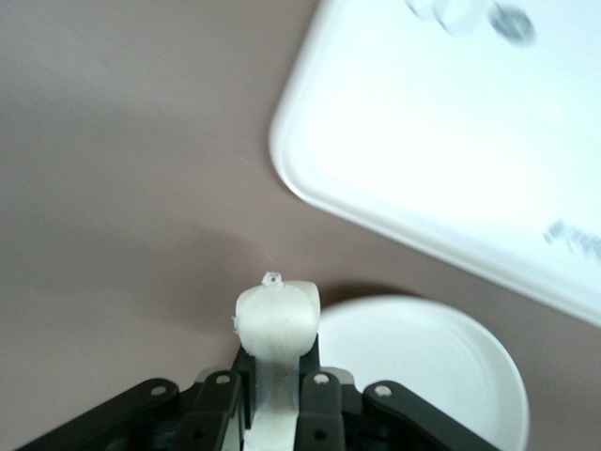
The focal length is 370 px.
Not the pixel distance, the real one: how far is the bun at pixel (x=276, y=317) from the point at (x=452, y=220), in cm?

14.3 cm.

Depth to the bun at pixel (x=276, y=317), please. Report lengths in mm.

131 mm.

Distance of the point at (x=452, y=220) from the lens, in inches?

8.8 in.

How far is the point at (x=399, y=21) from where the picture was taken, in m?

0.199 m.

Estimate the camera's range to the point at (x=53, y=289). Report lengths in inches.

8.6 in.

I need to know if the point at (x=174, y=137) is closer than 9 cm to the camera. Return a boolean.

False

